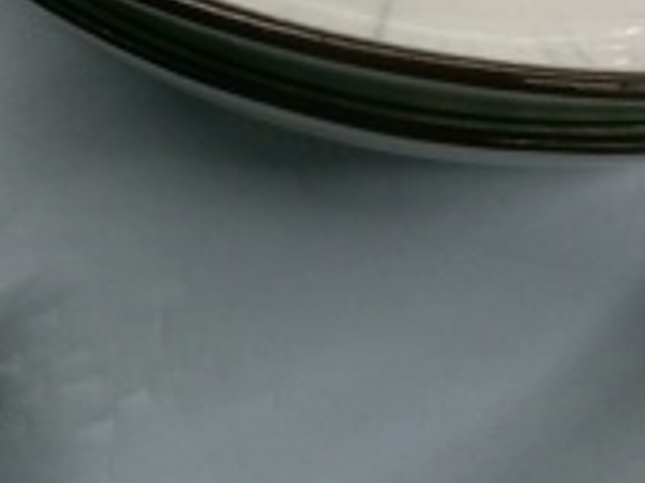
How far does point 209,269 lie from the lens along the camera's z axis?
0.102 meters

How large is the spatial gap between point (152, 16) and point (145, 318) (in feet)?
0.146

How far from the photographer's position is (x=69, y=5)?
2.80 inches

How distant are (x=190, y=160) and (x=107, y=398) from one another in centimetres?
3.2

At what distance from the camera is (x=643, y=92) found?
0.208 ft

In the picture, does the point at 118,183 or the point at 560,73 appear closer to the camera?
the point at 560,73

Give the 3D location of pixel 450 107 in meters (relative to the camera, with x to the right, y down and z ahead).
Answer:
(0.010, -0.011, 0.066)

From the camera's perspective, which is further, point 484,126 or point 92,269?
point 92,269

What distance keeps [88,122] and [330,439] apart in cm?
5.2

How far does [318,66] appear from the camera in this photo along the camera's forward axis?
6.4 cm

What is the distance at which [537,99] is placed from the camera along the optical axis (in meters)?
0.064

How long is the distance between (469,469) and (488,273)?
24 mm

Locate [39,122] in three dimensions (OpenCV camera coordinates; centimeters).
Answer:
(-3.8, -1.6, 10.8)

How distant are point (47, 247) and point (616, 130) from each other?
6.9cm

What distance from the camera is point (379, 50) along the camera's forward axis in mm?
63

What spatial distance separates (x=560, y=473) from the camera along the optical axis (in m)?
0.096

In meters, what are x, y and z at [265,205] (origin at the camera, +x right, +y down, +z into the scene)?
(-0.007, -0.005, 0.105)

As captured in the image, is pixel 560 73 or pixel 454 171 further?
pixel 454 171

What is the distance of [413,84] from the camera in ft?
0.210

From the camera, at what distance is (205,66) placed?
70mm
